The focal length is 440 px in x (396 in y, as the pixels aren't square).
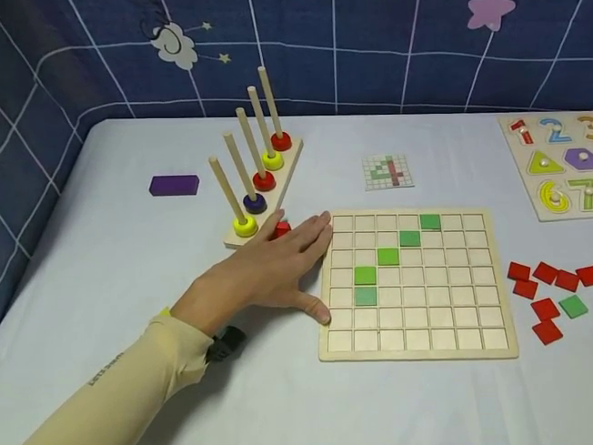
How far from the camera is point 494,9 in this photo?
1.793 feet

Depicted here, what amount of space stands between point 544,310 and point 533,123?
0.35 meters

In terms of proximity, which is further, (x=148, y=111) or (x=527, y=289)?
(x=148, y=111)

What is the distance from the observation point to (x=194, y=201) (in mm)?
656

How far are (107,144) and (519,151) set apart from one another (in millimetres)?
633

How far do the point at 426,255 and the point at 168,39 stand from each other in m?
0.49

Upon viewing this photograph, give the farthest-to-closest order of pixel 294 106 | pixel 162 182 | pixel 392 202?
1. pixel 294 106
2. pixel 162 182
3. pixel 392 202

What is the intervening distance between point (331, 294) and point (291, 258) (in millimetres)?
78

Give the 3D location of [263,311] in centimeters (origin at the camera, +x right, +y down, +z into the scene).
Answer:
(-3.6, 11.4, 52.0)

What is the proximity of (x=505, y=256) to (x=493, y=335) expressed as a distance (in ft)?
0.38

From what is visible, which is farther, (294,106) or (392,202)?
(294,106)

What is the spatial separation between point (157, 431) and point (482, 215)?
18.43 inches

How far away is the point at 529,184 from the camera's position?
0.58 m

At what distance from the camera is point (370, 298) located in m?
0.52

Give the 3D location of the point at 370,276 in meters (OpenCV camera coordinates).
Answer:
(0.091, 0.074, 0.532)

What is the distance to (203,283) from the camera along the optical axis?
0.45m

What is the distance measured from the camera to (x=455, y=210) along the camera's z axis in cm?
57.5

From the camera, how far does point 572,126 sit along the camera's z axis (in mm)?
635

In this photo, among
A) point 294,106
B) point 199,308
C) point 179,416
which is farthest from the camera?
point 294,106

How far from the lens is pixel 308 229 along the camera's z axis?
1.863ft

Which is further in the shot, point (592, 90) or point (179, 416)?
point (592, 90)

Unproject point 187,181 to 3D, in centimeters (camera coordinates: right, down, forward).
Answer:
(-15.2, -6.4, 66.2)

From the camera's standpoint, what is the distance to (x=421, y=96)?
0.70m
